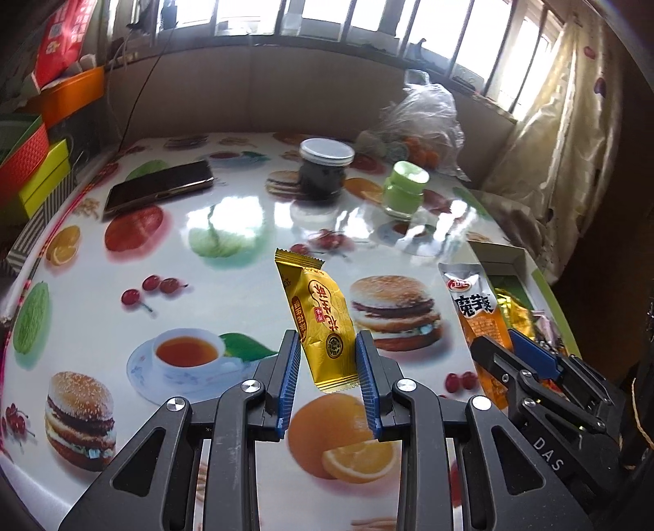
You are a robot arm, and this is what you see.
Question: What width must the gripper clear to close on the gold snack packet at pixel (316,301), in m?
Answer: Roughly 0.027 metres.

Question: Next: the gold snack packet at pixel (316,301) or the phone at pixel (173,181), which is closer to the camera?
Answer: The gold snack packet.

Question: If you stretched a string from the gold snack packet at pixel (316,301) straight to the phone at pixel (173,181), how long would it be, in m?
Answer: Roughly 0.287 metres.

